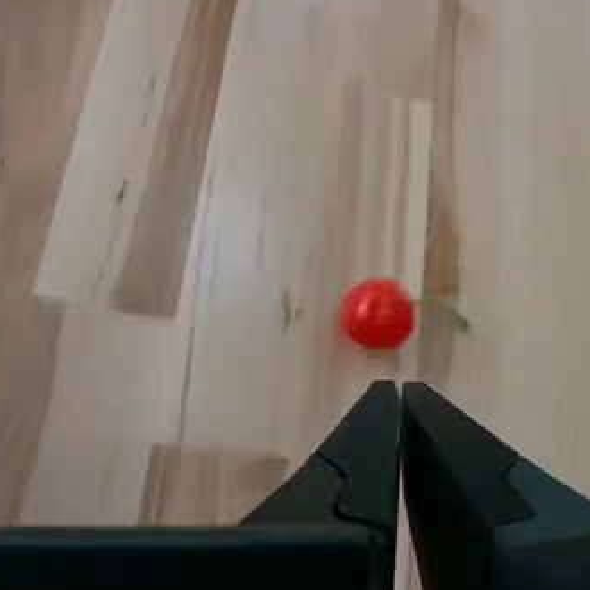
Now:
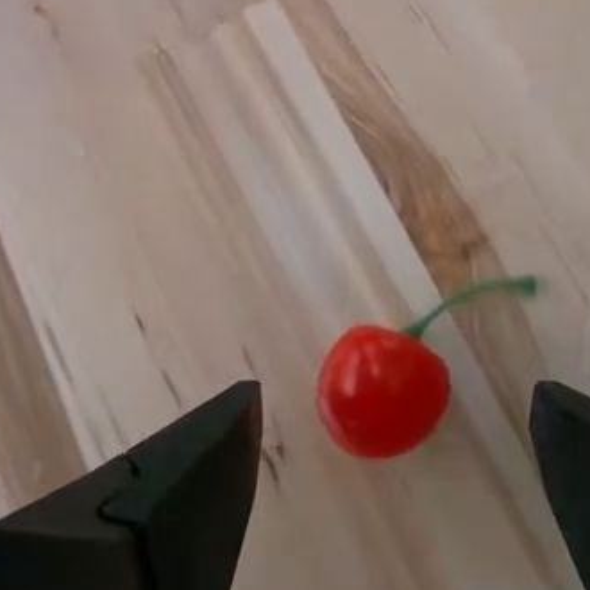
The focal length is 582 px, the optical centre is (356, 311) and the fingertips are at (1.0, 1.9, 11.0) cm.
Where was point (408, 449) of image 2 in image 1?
[377, 347]
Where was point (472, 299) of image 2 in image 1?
[435, 314]
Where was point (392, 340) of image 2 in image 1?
[397, 299]
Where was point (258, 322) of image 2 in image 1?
[324, 250]
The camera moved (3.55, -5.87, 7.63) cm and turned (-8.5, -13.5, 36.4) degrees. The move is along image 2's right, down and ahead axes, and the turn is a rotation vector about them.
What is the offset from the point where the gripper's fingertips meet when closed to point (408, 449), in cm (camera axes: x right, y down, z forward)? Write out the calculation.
In image 1: (377, 347)
Lens distortion: small
With the camera's turn undone = (377, 347) rotated by (8.5, 13.5, -36.4) degrees = (500, 202)
Shift in y = 202 - 449 = -247 px
Pixels from centre = 202 - 311 = -109 px
Depth = (focal length * move down - pixels from centre * move ahead) / shift = (582 * (-5.87) - (-109) * 7.63) / (-247) = (-3416.34 - (-831.67)) / (-247) = -2584.67 / (-247) = 10.5 cm
Right of the camera = (x - centre x) * depth / focal length = (408 - 356) * 10.5 / 582 = 0.9 cm
Down from the camera = (y - centre y) * depth / focal length = (449 - 311) * 10.5 / 582 = 2.5 cm
From the fingertips = (right, down, depth) - fingertips = (0.9, 2.5, 10.5) - (1.0, 1.9, 11.0) = (-0.1, 0.6, -0.5) cm
Is that point where the fingertips would close? yes
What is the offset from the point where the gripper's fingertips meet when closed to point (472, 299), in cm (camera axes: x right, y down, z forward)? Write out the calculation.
In image 1: (435, 314)
Lens distortion: small
With the camera's turn undone = (435, 314) rotated by (8.5, 13.5, -36.4) degrees = (532, 134)
Shift in y = 134 - 299 = -165 px
Pixels from centre = 134 - 311 = -177 px
Depth = (focal length * move down - pixels from centre * move ahead) / shift = (582 * (-5.87) - (-177) * 7.63) / (-165) = (-3416.34 - (-1350.51)) / (-165) = -2065.83 / (-165) = 12.5 cm
Right of the camera = (x - centre x) * depth / focal length = (472 - 356) * 12.5 / 582 = 2.5 cm
Down from the camera = (y - centre y) * depth / focal length = (299 - 311) * 12.5 / 582 = -0.3 cm
From the fingertips = (right, down, depth) - fingertips = (2.5, -0.3, 12.5) - (1.0, 1.9, 11.0) = (1.5, -2.2, 1.5) cm
Is that point where the fingertips would close? no
